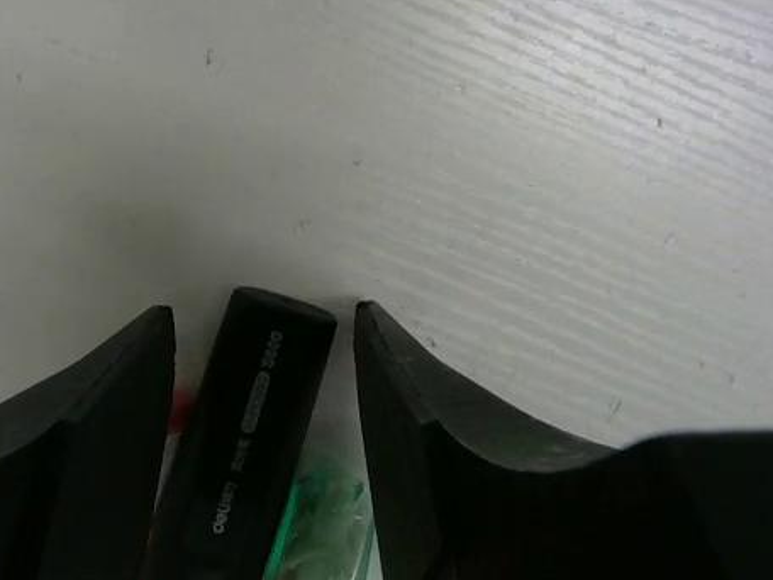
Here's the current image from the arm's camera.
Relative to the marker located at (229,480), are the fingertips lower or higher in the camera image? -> higher
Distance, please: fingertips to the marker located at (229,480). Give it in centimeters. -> 3.6 centimeters
